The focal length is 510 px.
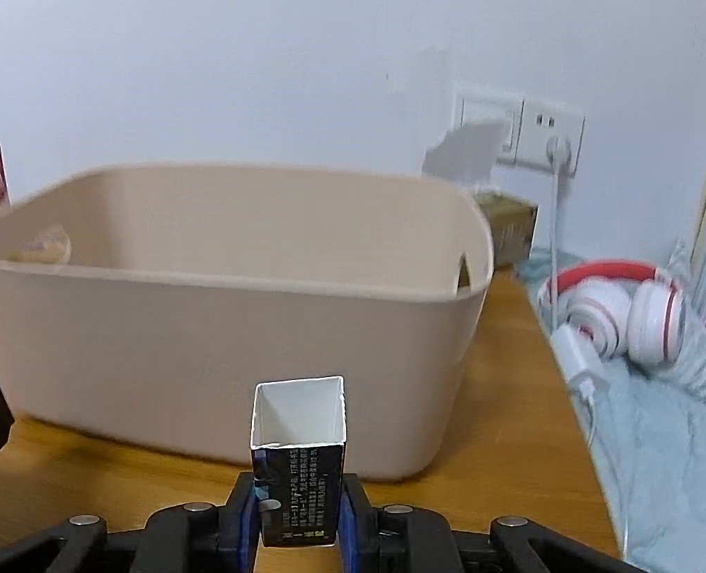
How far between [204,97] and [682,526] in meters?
0.754

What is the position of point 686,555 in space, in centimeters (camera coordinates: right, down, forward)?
(32.0, 22.9, 36.4)

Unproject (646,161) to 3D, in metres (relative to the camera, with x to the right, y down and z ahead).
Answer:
(0.416, -0.191, 0.643)

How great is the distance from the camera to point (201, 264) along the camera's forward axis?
425 millimetres

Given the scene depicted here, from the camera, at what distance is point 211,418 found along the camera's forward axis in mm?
244

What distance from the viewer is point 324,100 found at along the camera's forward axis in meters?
0.657

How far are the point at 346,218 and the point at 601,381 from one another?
29.4cm

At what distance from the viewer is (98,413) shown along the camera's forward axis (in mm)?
256

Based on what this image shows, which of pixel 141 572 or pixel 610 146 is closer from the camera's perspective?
pixel 141 572

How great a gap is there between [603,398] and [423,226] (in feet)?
0.847

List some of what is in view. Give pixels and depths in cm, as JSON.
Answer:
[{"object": "open-ended dark carton", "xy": [299, 456], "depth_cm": 11.0}]

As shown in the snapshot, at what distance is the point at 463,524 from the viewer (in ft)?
0.806

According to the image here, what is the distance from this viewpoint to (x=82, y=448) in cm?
26.8

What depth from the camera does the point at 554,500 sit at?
0.263 meters

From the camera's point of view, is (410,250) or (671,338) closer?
(410,250)

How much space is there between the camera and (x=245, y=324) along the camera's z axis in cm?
21.1

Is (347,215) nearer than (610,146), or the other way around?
(347,215)

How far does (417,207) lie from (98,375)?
0.818 feet
